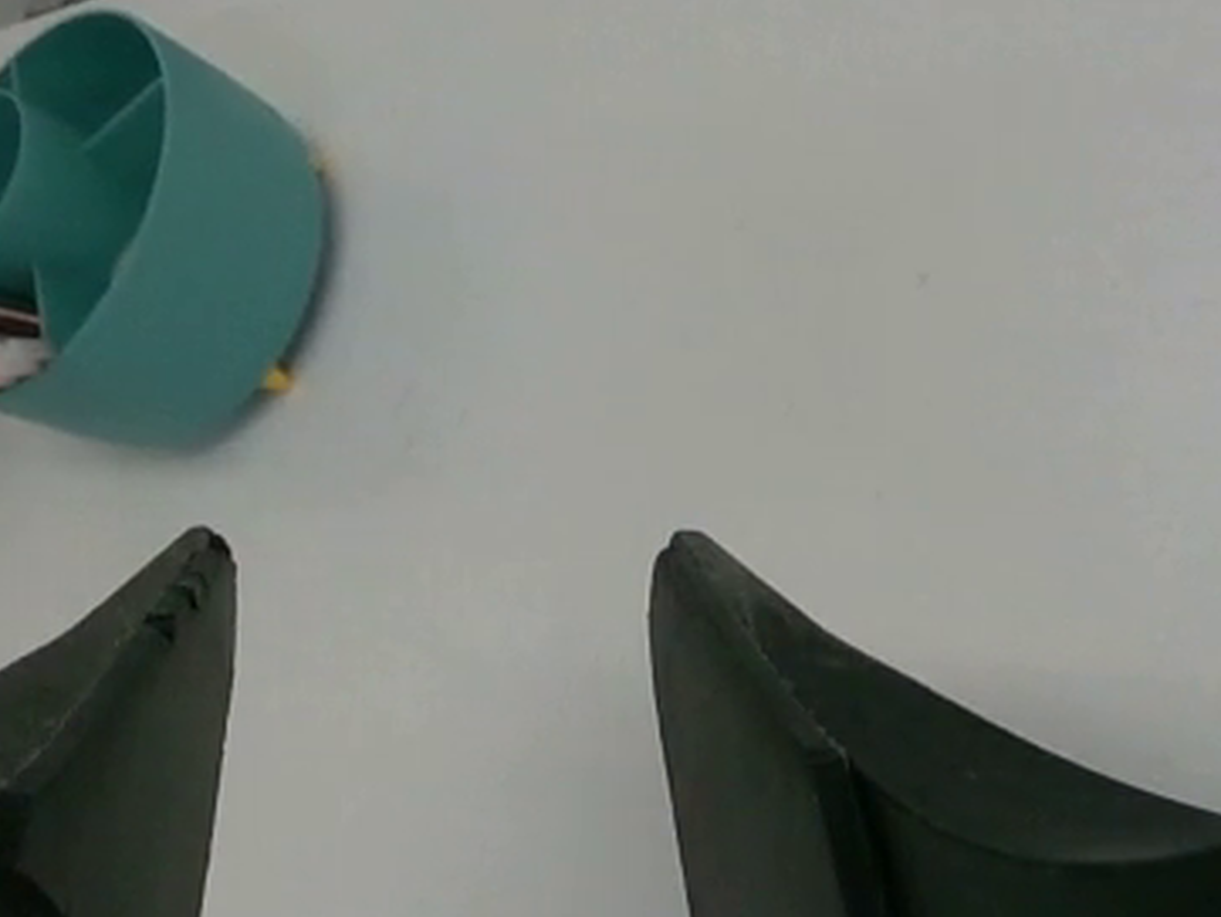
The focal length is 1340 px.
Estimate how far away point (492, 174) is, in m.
0.47
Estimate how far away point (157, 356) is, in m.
0.44
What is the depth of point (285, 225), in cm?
47.2
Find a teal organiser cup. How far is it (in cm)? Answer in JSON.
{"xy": [116, 187], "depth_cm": 46.0}
